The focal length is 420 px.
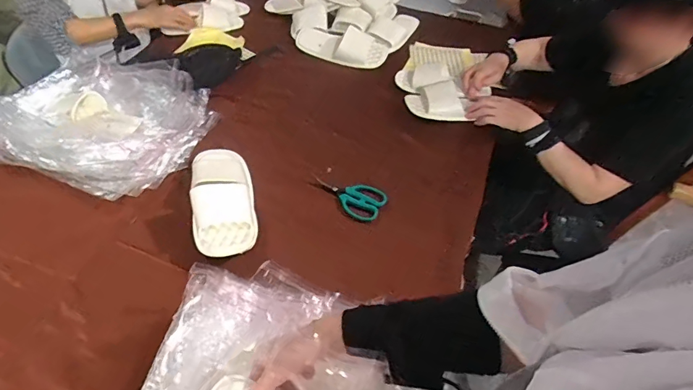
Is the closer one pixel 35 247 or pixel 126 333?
pixel 126 333

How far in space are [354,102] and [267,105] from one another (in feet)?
0.701

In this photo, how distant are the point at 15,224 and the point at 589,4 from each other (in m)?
1.296

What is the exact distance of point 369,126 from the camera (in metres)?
0.986

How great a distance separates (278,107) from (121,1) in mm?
734

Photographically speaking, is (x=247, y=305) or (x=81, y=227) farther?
(x=81, y=227)

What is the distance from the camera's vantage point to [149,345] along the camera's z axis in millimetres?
625

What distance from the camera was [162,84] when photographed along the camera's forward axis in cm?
95.3

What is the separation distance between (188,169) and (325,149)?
29.0cm

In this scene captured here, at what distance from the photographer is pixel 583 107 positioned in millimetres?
1369

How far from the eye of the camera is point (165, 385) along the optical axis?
20.11 inches

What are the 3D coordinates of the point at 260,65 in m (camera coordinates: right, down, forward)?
(-0.234, -0.352, 1.136)

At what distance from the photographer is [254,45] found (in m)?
1.216

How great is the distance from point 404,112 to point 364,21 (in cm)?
40.2

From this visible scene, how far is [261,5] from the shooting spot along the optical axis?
1.335 metres

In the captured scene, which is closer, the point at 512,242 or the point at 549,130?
the point at 549,130

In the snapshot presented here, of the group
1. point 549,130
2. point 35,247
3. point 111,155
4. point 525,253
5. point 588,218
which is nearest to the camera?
point 35,247

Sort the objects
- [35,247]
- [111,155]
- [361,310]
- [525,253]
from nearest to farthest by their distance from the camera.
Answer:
[361,310] < [35,247] < [111,155] < [525,253]

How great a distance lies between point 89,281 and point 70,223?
142 mm

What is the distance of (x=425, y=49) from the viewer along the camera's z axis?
1261mm

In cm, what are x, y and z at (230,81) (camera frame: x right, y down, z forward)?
(-29.8, -29.0, 107.0)

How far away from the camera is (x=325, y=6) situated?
49.74 inches

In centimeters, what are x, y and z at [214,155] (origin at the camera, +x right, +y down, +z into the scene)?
(-26.6, -8.0, 84.2)
